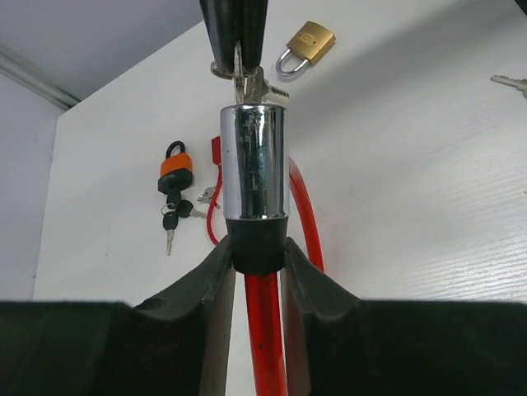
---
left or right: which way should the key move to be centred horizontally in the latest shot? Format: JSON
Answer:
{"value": "right"}
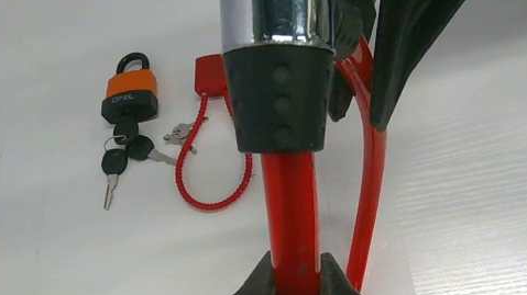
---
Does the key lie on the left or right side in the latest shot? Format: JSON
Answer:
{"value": "left"}
